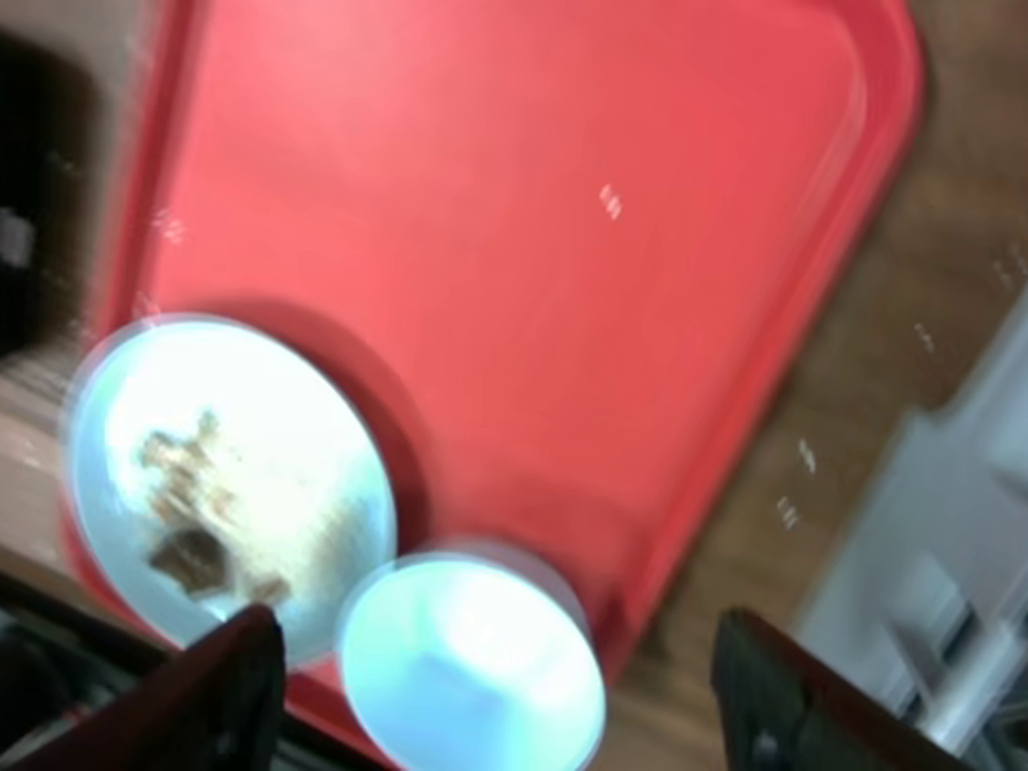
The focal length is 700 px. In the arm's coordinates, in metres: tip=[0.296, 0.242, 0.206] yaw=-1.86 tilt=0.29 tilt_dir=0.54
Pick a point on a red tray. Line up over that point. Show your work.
Red tray: pixel (515, 195)
Where the gripper would land: (606, 350)
Gap right in the picture: about -0.040 m
Gap up in the picture: about 0.064 m
Picture right, in the arm's axes = (cos(yaw), sin(yaw)) = (cos(-1.86), sin(-1.86)) = (-0.285, -0.958)
Picture up, in the arm's axes = (-sin(yaw), cos(yaw)) = (0.958, -0.285)
Move = gap right * picture right + gap up * picture up = -0.040 * (-0.285, -0.958) + 0.064 * (0.958, -0.285) = (0.073, 0.020) m
Goal = tip + move = (0.296, 0.242) + (0.073, 0.020) = (0.369, 0.262) m
Distance to move = sqrt(0.073^2 + 0.020^2) = 0.076 m
Already lined up (within 0.02 m)? 0.076 >= 0.02, so no
